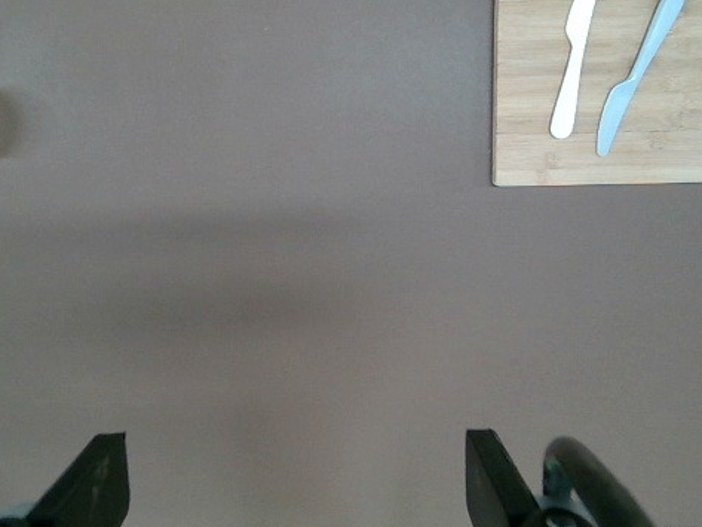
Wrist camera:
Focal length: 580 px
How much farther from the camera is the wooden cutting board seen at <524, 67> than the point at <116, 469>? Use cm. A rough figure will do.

44

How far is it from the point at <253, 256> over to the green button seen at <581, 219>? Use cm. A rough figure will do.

not found

